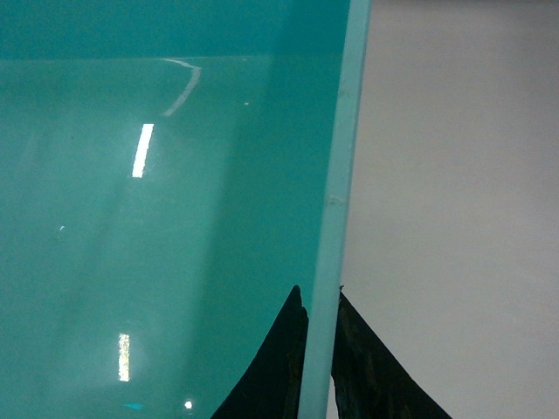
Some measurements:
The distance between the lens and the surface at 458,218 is 11.4 inches.
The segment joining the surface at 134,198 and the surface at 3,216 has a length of 2.9 inches.
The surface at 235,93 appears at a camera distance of 6.9 inches.
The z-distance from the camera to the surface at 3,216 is 7.0 inches.
